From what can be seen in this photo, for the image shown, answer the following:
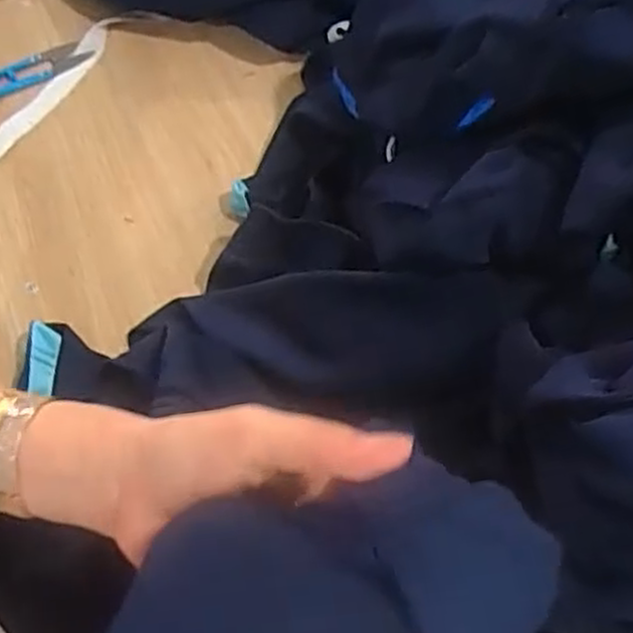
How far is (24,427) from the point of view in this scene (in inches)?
12.46

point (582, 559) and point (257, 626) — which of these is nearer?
point (257, 626)

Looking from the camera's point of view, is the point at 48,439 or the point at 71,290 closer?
the point at 48,439

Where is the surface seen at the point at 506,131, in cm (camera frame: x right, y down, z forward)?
(11.0, -10.9, 47.9)

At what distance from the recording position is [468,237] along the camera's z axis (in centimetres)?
46.6

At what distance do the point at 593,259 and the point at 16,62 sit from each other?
50.6cm

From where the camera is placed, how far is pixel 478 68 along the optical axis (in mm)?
488

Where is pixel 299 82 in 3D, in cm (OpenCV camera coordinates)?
(-1.7, -21.1, 71.4)

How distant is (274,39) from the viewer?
0.70 meters

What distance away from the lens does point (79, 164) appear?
2.109 feet

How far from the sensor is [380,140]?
1.788 feet

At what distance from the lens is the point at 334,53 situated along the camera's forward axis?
0.69 meters

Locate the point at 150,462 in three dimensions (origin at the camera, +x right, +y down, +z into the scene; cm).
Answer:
(-6.2, 5.4, 28.7)

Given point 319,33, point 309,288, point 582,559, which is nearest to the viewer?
point 582,559

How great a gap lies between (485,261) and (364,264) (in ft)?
0.26

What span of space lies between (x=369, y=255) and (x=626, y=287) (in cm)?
15.2

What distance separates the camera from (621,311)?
0.42m

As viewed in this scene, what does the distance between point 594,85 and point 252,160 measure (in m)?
0.30

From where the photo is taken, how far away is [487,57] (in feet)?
1.58

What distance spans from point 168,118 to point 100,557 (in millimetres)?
383

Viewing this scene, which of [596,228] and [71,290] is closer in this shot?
[596,228]

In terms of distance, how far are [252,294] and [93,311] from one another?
0.13 m

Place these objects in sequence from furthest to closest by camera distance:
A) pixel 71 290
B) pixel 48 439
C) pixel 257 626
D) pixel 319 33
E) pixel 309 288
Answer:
pixel 319 33 > pixel 71 290 > pixel 309 288 > pixel 48 439 > pixel 257 626
